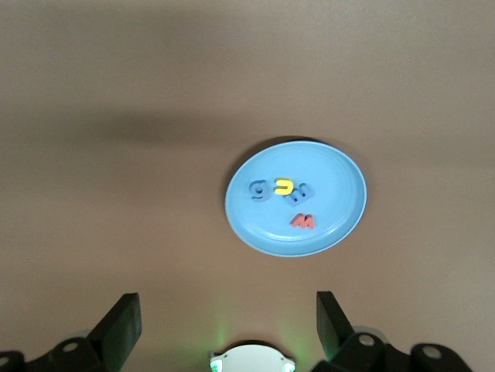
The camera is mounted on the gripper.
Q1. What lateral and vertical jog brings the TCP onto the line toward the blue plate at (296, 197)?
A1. Right by 3.2 inches, up by 0.6 inches

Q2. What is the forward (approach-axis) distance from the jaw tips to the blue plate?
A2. 10.6 inches

